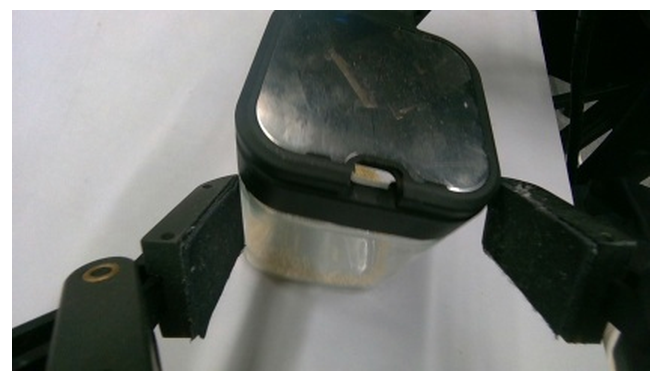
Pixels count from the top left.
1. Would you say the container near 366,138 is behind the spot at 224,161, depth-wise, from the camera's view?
no
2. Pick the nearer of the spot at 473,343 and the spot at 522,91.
spot at 473,343
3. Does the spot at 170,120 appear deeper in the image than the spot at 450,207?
yes
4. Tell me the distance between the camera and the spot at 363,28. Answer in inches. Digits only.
3.9
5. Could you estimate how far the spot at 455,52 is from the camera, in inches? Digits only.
4.0
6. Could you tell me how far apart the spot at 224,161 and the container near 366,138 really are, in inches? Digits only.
4.1
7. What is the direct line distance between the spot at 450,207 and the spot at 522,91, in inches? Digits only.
9.1
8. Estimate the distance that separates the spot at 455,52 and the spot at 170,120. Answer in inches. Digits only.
5.8
